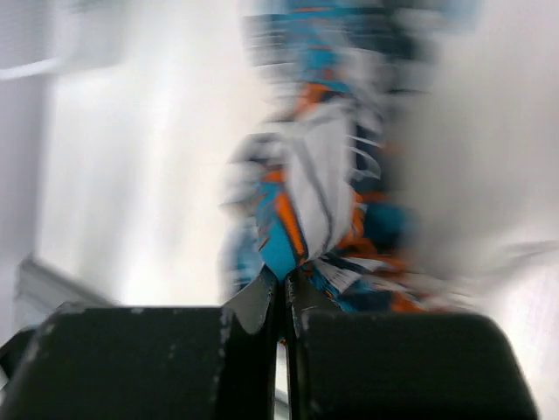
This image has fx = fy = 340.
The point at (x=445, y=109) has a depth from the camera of 13.6 in.
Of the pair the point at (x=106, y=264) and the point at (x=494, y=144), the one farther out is the point at (x=106, y=264).
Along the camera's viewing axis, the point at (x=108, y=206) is 24.1 in out.
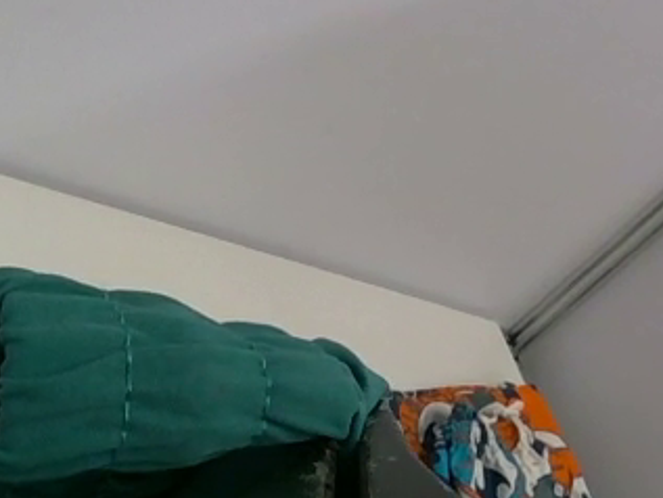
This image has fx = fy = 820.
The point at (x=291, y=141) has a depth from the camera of 33.7 in.
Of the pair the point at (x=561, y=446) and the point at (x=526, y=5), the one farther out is the point at (x=561, y=446).
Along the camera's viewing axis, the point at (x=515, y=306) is 46.0 in out.
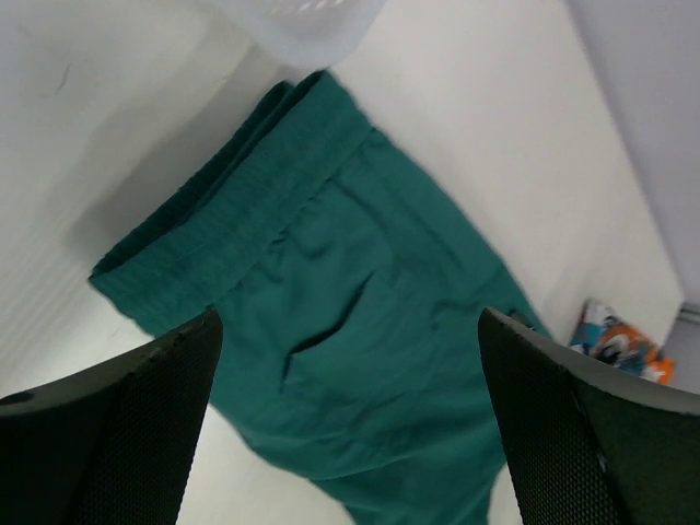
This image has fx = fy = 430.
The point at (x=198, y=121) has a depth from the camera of 10.7 in.
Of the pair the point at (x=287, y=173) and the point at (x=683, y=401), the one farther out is the point at (x=287, y=173).
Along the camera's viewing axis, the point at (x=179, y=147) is 10.6 in out.
